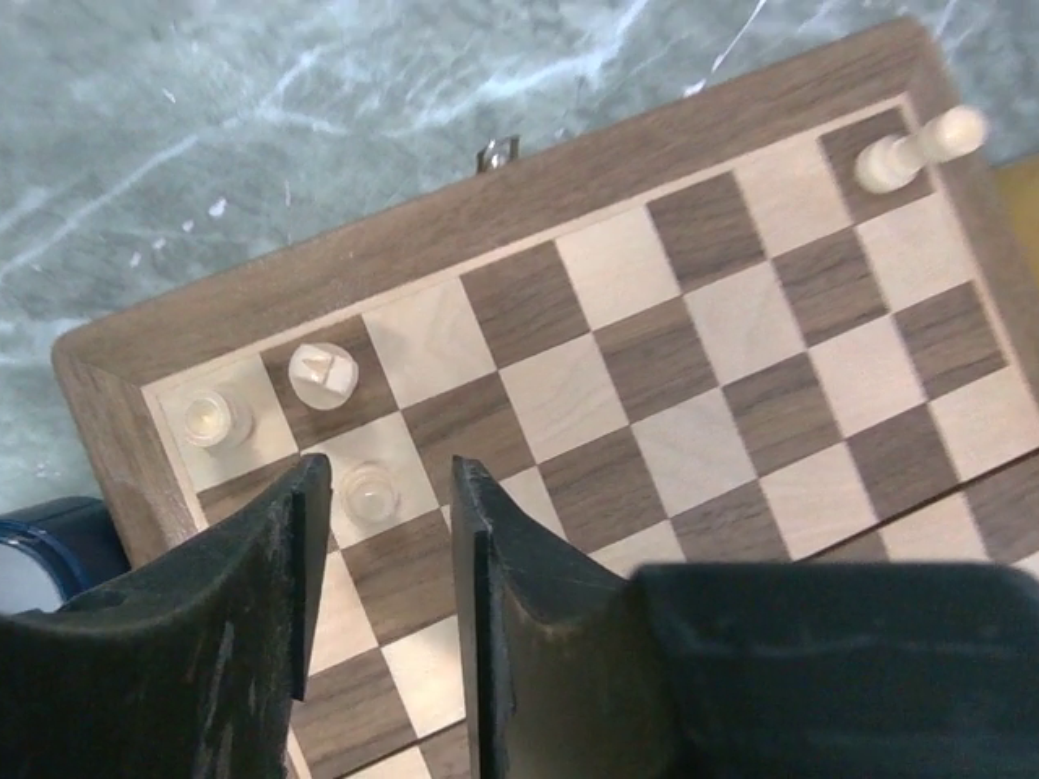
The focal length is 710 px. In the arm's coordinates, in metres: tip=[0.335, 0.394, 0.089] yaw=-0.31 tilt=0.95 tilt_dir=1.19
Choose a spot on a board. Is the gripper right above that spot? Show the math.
Board: at (726, 348)
Spot straight below the gripper: (380, 465)
Gap right in the image ~ 0.105 m
Gap up in the image ~ 0.035 m
Image right, in the arm's axes = (cos(yaw), sin(yaw)) = (cos(-0.31), sin(-0.31)) = (0.952, -0.305)
Image up, in the arm's axes = (-sin(yaw), cos(yaw)) = (0.305, 0.952)
Move = gap right * image right + gap up * image up = 0.105 * (0.952, -0.305) + 0.035 * (0.305, 0.952) = (0.111, 0.001) m
Goal = tip + move = (0.335, 0.394) + (0.111, 0.001) = (0.446, 0.395) m
Distance to move = sqrt(0.111**2 + 0.001**2) = 0.111 m
Lined up (within 0.02 m)? 0.111 >= 0.02, so no
